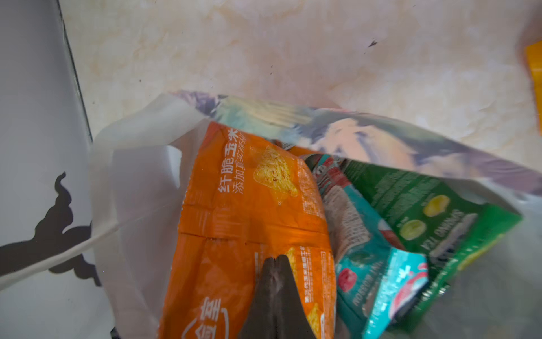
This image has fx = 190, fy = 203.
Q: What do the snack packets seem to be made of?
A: thin, shiny plastic film
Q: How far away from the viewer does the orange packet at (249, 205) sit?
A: 106 millimetres.
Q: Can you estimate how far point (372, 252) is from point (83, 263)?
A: They're about 538 millimetres apart.
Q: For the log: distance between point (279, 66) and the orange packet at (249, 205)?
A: It's about 275 millimetres.
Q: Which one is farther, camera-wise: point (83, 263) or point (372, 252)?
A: Point (83, 263), I'd say.
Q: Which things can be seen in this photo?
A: snack packets, a white bag, a dark gripper, a pale surface
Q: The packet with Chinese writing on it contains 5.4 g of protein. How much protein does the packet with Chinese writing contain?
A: 5.4 g
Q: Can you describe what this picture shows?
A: An open white bag holding several colourful snack packets sits on a pale surface, with a dark gripper reaching in from the bottom edge.
